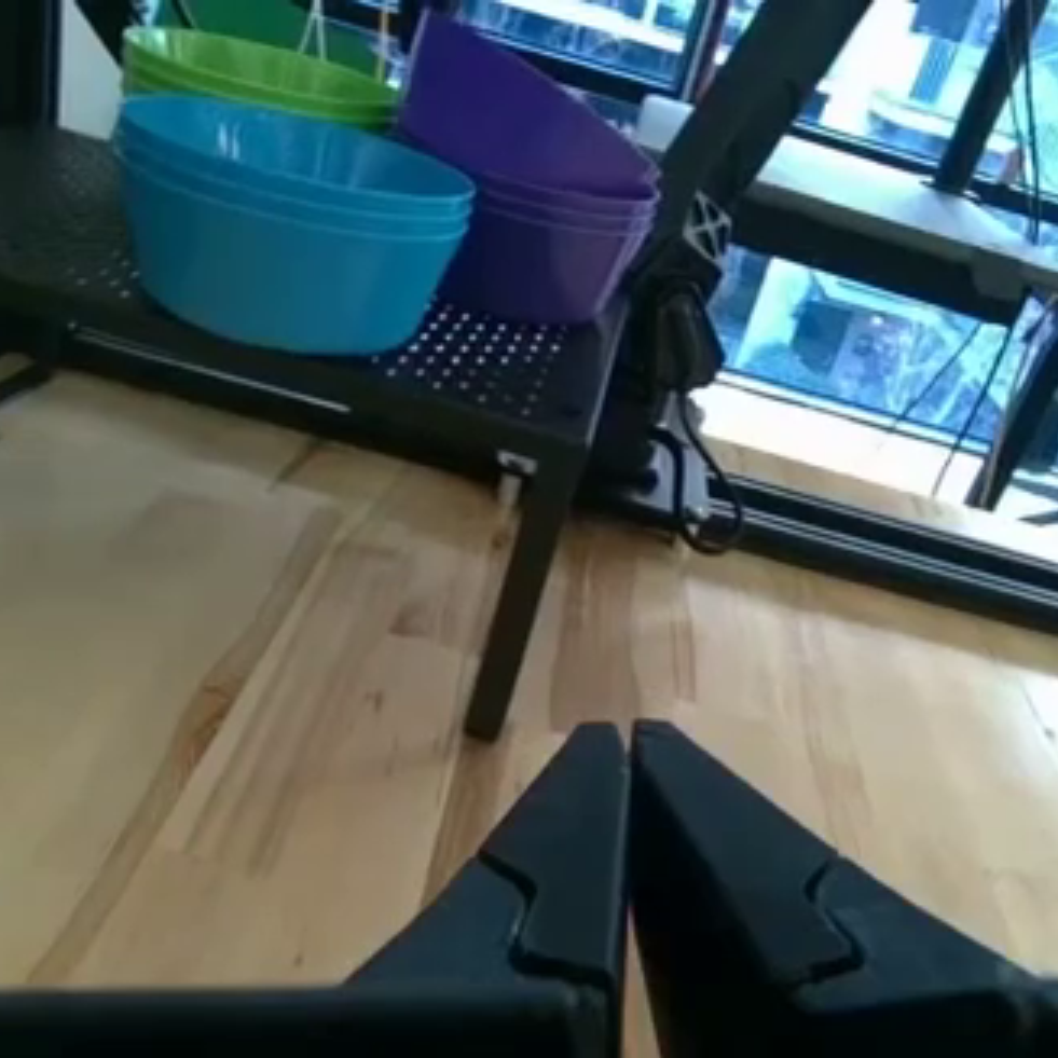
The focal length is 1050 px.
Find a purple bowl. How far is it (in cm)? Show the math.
Pixel: (522, 118)
Edge pixels: (408, 67), (629, 188)
Size in the image = √((629 - 408)² + (188 - 67)²) = 252 px
True size ≈ 9.9 cm
Depth = focal length × true size / size in the image = 1050 × 9.9 / 252 = 41.2 cm
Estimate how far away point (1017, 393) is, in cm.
248.4
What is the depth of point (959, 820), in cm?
45.5
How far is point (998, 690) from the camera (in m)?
0.565
